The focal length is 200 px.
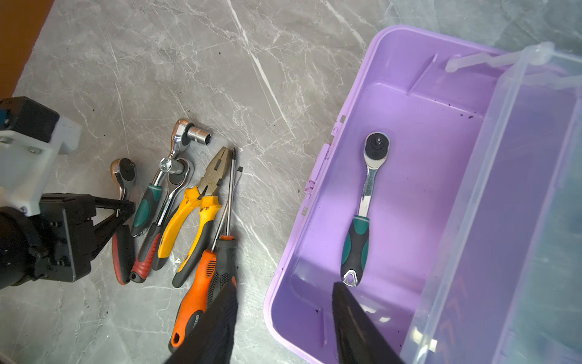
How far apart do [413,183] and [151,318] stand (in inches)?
13.56

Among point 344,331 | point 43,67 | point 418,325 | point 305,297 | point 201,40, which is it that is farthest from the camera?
point 43,67

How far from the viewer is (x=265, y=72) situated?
0.276 metres

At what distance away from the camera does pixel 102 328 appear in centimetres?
26.1

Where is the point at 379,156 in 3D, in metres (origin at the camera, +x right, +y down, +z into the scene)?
(0.100, -0.019, 0.216)

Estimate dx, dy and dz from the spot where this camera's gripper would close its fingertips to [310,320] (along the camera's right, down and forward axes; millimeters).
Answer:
(26, 76, 97)

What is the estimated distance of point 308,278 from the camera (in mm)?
225

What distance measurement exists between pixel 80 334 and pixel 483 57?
0.517 m

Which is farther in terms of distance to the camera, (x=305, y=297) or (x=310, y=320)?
(x=305, y=297)

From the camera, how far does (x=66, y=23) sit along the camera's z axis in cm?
35.6

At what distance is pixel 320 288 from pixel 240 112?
0.222 meters

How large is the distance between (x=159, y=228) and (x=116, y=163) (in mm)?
96

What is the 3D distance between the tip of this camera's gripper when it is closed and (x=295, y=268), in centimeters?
14.3

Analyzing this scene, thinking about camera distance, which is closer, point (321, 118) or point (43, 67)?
point (321, 118)

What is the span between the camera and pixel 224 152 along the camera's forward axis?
24.9 cm

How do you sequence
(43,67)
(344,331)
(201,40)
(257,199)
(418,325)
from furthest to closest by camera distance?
1. (43,67)
2. (201,40)
3. (257,199)
4. (418,325)
5. (344,331)

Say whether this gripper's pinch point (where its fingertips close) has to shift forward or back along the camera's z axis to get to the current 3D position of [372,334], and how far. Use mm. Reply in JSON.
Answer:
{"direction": "back", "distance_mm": 31}

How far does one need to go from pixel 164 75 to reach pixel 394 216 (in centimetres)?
35.7

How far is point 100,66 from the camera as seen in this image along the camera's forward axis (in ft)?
1.075

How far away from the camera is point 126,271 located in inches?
9.82

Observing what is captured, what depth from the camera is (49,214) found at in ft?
0.565

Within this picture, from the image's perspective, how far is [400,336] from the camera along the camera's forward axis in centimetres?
20.4

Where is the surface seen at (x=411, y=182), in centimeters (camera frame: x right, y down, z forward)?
(13.9, 0.7, 22.3)

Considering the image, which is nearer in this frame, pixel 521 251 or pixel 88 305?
pixel 521 251

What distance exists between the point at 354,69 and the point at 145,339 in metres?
0.405

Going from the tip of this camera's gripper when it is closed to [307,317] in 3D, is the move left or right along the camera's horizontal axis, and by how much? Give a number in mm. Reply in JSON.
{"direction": "right", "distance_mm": 24}

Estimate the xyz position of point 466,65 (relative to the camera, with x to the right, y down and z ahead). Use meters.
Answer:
(0.154, -0.087, 0.172)
